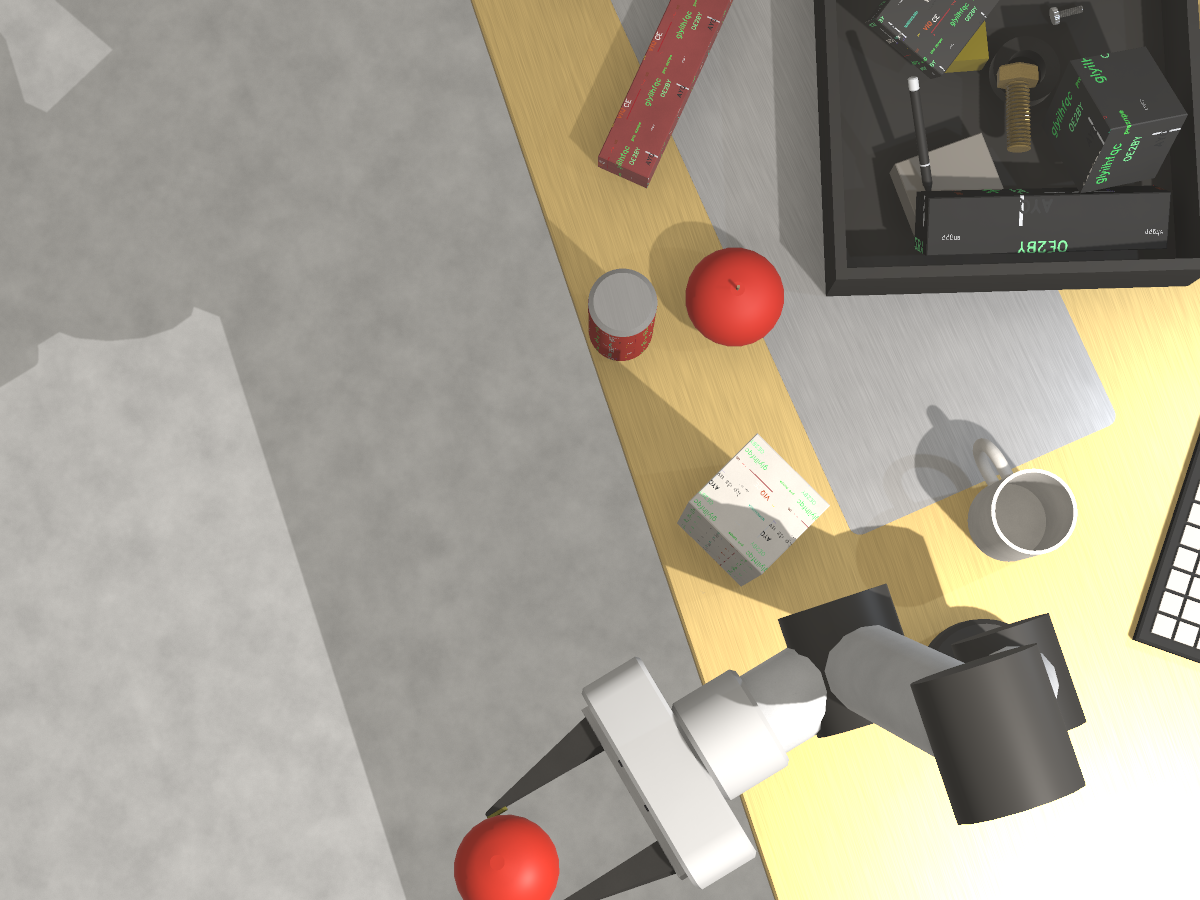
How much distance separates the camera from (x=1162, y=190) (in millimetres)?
1700

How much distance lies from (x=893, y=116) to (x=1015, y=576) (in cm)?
39.4

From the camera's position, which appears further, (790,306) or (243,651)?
(243,651)

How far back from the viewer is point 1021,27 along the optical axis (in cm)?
176.1

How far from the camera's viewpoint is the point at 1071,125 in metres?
1.676

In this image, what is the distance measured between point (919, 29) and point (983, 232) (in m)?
0.172

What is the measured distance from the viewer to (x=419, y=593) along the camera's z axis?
262.5cm

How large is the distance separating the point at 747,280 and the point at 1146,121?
1.088 feet

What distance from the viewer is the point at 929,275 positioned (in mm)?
1665

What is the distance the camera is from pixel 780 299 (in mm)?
1684

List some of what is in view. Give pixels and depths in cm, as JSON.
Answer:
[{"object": "box", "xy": [1041, 220], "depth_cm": 168.4}]

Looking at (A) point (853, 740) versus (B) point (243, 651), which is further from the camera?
(B) point (243, 651)

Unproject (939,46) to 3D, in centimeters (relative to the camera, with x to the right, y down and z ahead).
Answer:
(27.4, -32.6, 169.7)

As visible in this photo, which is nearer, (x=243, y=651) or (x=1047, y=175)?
(x=1047, y=175)

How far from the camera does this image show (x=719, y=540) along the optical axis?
1.550 meters

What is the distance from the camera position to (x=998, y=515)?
1716 millimetres

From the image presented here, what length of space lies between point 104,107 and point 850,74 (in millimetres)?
1264

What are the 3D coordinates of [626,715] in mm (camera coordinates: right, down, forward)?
(17, 174, 1378)
